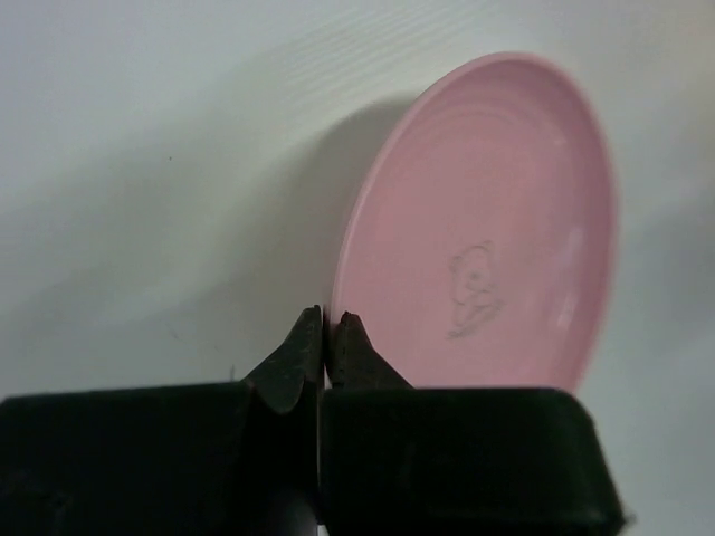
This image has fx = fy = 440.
Quick one: depth of the point at column 249, row 369 (millimetres)? -> 243
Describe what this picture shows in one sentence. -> A black gripper holds a pink plate with a small bear drawing on it by its rim above a pale surface.
farther from camera: the point at column 239, row 255 than the point at column 425, row 281? -> Yes
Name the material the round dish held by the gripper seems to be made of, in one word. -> Plastic
In this image, is the pink plate at column 492, row 223 over 100 mm away from the camera? -> Yes
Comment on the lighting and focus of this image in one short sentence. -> The image is rather dim and slightly blurry, with soft shadows on the pale background.
